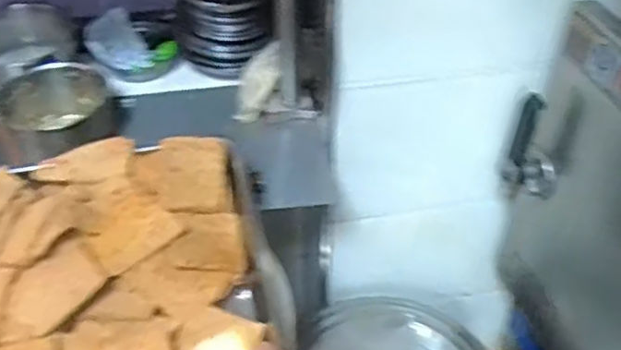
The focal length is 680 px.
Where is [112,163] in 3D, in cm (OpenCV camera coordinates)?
(-26.4, -1.6, 90.7)

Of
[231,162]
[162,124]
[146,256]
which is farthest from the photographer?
[162,124]

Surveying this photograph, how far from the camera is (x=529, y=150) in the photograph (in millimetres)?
1114

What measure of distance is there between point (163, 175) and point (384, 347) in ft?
1.998

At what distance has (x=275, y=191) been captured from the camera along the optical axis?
1.186 m

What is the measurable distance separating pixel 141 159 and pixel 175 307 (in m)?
0.213

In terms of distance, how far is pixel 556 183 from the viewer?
110.2 cm

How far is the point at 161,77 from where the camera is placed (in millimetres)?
1182

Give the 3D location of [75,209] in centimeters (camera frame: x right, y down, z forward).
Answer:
(-28.1, 4.0, 81.7)

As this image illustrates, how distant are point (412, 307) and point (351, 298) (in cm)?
13.6

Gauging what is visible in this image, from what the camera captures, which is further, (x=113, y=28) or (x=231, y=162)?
(x=113, y=28)

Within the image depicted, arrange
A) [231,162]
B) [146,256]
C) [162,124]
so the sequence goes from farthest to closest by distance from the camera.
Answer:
[162,124] > [231,162] > [146,256]

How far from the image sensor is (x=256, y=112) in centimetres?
111.9

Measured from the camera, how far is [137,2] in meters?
1.374

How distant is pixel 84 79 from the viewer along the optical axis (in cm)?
108.4

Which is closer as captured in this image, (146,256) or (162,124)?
(146,256)

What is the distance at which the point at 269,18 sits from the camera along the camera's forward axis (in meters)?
1.044

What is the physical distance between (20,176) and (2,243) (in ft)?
0.347

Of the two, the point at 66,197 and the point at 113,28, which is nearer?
the point at 66,197

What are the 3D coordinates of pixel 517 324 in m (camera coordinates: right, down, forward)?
(0.509, 0.366, 1.669)

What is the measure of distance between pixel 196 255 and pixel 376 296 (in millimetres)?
649

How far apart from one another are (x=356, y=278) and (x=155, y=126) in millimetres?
508

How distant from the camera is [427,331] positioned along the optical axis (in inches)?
50.72
